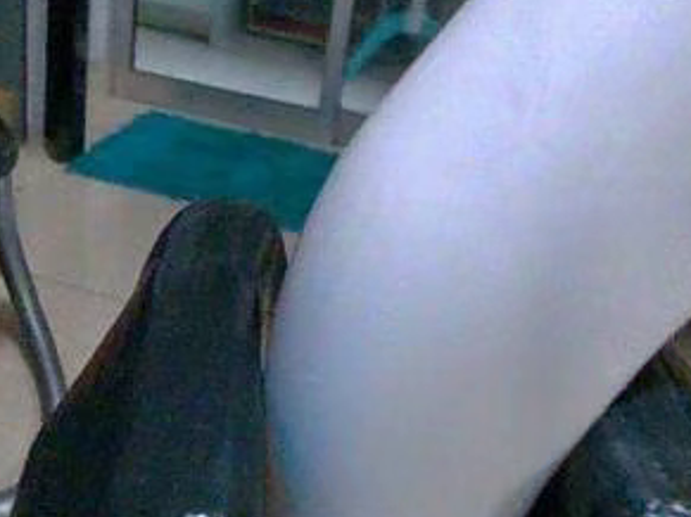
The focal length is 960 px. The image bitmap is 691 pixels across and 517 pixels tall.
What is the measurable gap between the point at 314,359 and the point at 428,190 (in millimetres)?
14

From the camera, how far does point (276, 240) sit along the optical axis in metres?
0.082

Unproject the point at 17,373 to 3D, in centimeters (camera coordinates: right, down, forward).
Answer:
(-40.3, 14.0, 118.2)

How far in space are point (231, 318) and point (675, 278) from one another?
0.029 m

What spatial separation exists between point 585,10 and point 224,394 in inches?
1.26

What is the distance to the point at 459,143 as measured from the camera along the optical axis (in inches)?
2.37

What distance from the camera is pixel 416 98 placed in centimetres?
6.3

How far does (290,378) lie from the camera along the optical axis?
0.068m

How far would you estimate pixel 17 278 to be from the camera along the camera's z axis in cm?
113.0

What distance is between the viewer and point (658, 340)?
0.065 metres

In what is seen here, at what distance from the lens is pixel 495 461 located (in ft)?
0.217

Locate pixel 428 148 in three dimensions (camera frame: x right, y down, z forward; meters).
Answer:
(0.005, -0.007, 0.061)

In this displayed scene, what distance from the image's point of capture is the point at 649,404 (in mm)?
65

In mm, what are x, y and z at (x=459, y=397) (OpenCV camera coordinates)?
(7, 9, 63)

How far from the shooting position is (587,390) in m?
0.064
